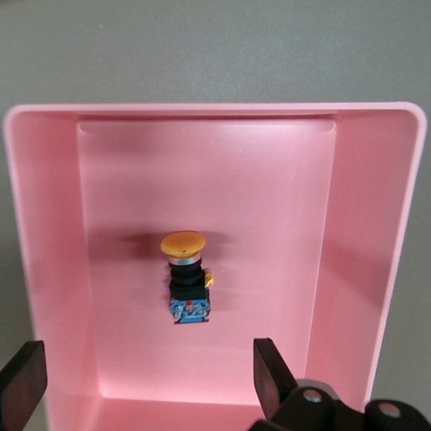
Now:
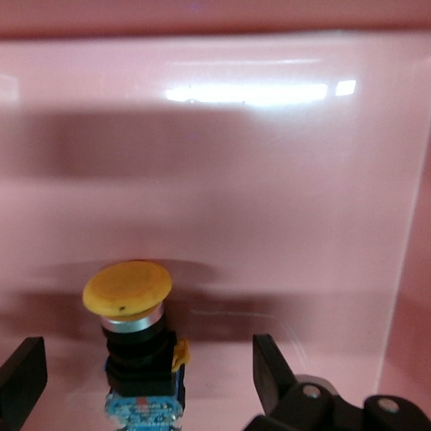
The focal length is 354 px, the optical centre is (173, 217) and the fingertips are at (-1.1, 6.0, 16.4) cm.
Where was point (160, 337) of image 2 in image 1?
[198, 269]
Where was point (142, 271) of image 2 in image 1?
[190, 235]
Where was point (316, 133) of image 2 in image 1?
[276, 166]
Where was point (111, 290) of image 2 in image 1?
[177, 243]
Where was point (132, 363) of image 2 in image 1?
[184, 282]
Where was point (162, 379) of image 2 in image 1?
[200, 290]
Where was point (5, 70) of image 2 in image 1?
[118, 130]
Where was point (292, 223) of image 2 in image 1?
[266, 211]
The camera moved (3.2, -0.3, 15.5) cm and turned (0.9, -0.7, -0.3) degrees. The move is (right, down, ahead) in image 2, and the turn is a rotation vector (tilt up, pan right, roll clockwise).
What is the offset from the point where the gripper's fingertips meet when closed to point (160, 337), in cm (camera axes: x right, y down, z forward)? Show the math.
Same point in image 1: (198, 269)
Lens distortion: small
Without the rotation = (198, 269) rotated by (-0.9, 0.7, 0.3) degrees = (202, 275)
Parallax in y = 275 - 337 = -62 px
Pixels from centre = 275 - 217 = 58 px
Depth = (focal length × move down - pixels from centre × move ahead) / parallax = (354 × (-0.3) - 58 × 15.5) / (-62) = (-106.2 - 899) / (-62) = -1005.2 / (-62) = 16.2 cm
Right of the camera = (x - centre x) × depth / focal length = (160 - 173) × 16.2 / 354 = -0.6 cm
Down from the camera = (y - centre y) × depth / focal length = (337 - 217) × 16.2 / 354 = 5.5 cm
Offset = (right, down, depth) - fingertips = (-0.6, 5.5, 16.2) - (-1.1, 6.0, 16.4) = (0.5, -0.5, -0.2) cm
Between the fingers? yes
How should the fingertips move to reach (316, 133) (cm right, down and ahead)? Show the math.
Same point in image 1: (276, 166)
Lens distortion: small
Without the rotation = (276, 166) rotated by (-0.9, 0.7, 0.3) degrees = (281, 172)
Parallax in y = 172 - 133 = 39 px
Pixels from centre = 172 - 217 = -45 px
Depth = (focal length × move down - pixels from centre × move ahead) / parallax = (354 × (-0.3) - (-45) × 15.5) / 39 = (-106.2 - (-697.5)) / 39 = 591.3 / 39 = 15.2 cm
Right of the camera = (x - centre x) × depth / focal length = (316 - 173) × 15.2 / 354 = 6.1 cm
Down from the camera = (y - centre y) × depth / focal length = (133 - 217) × 15.2 / 354 = -3.6 cm
Offset = (right, down, depth) - fingertips = (6.1, -3.6, 15.2) - (-1.1, 6.0, 16.4) = (7.2, -9.6, -1.2) cm
Between the fingers? no
